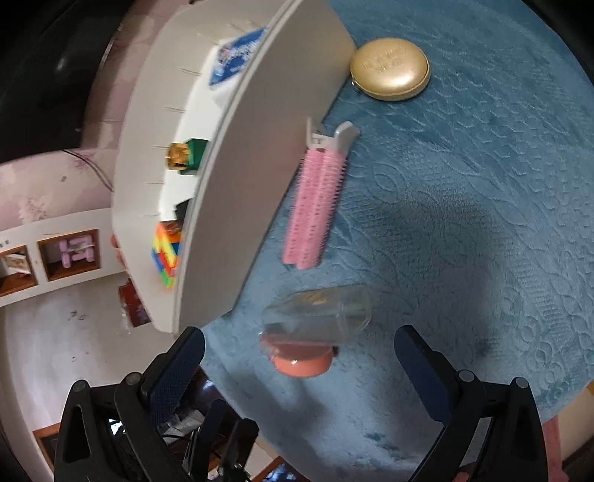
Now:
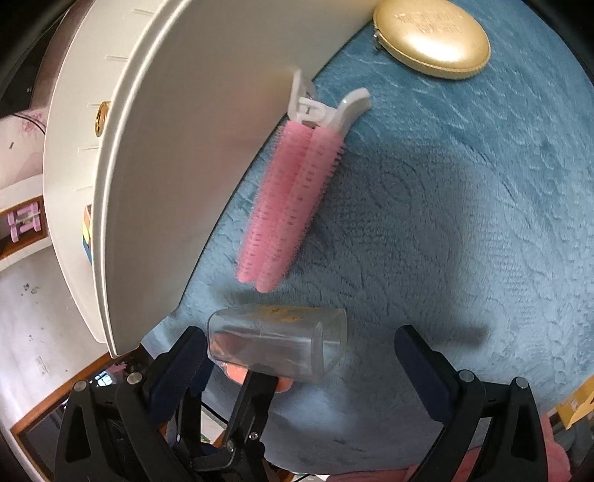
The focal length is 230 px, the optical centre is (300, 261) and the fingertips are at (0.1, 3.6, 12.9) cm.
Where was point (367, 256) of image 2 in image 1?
[374, 236]
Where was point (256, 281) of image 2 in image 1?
[297, 261]
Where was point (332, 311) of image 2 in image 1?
[355, 287]
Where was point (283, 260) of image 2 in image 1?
[315, 242]
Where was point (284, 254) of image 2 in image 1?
[315, 237]
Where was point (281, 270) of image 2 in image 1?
[315, 252]
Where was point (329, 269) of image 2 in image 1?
[349, 251]
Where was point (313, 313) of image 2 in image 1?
[340, 291]
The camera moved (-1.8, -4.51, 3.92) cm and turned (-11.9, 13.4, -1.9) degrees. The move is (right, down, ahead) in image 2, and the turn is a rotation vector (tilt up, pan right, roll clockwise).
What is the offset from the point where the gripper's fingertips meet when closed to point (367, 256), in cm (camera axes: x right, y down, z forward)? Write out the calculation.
Same point in image 1: (374, 236)
Lens distortion: small
With the camera's turn undone = (374, 236) rotated by (11.9, -13.4, 1.9) degrees = (321, 190)
Disparity in y = 190 - 256 = -66 px
Pixels from centre = 190 - 261 = -71 px
Depth = (focal length * move down - pixels from centre * move ahead) / disparity = (230 * (-4.51) - (-71) * 3.92) / (-66) = (-1037.3 - (-278.32)) / (-66) = -758.98 / (-66) = 11.5 cm
Right of the camera = (x - centre x) * depth / focal length = (367 - 300) * 11.5 / 230 = 3.4 cm
Down from the camera = (y - centre y) * depth / focal length = (256 - 261) * 11.5 / 230 = -0.2 cm
From the fingertips = (right, down, depth) - fingertips = (3.4, -0.2, 11.5) - (0.1, 3.6, 12.9) = (3.3, -3.8, -1.4) cm
Between the fingers? no
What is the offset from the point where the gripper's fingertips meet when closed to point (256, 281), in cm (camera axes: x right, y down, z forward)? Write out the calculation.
Same point in image 1: (297, 261)
Lens distortion: small
With the camera's turn undone = (297, 261) rotated by (11.9, -13.4, 1.9) degrees = (242, 211)
Disparity in y = 211 - 281 = -70 px
Pixels from centre = 211 - 261 = -50 px
Depth = (focal length * move down - pixels from centre * move ahead) / disparity = (230 * (-4.51) - (-50) * 3.92) / (-70) = (-1037.3 - (-196)) / (-70) = -841.3 / (-70) = 12.0 cm
Right of the camera = (x - centre x) * depth / focal length = (256 - 300) * 12.0 / 230 = -2.3 cm
Down from the camera = (y - centre y) * depth / focal length = (281 - 261) * 12.0 / 230 = 1.0 cm
From the fingertips = (right, down, depth) - fingertips = (-2.3, 1.0, 12.0) - (0.1, 3.6, 12.9) = (-2.4, -2.6, -0.9) cm
Between the fingers? no
